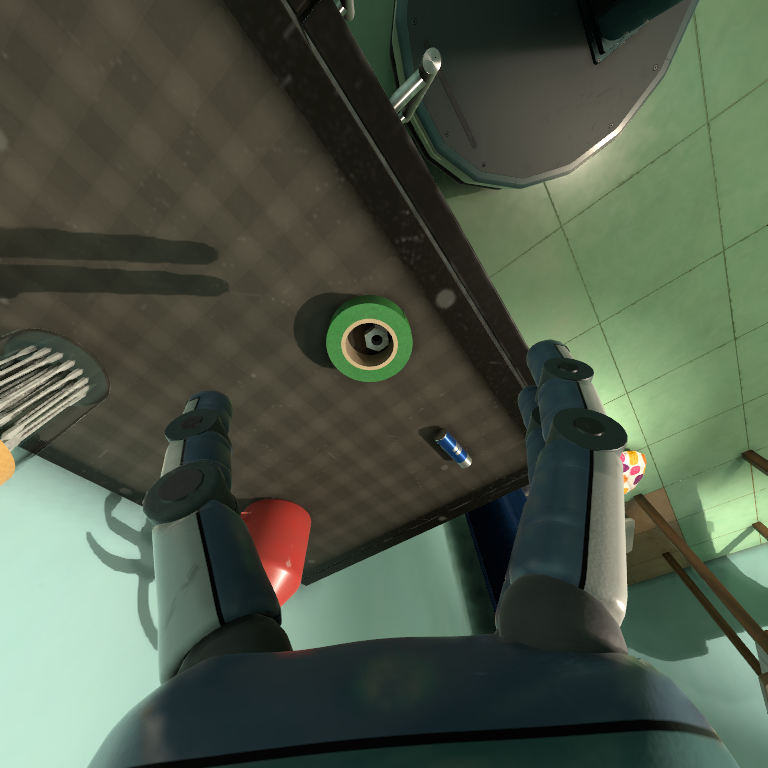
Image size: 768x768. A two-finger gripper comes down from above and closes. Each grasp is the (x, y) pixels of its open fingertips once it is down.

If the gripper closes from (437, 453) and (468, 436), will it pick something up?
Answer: Yes

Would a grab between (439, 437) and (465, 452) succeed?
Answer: No

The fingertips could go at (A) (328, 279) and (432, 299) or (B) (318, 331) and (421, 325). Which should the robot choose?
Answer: B

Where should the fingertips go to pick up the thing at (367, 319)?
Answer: [[315, 336], [424, 336]]

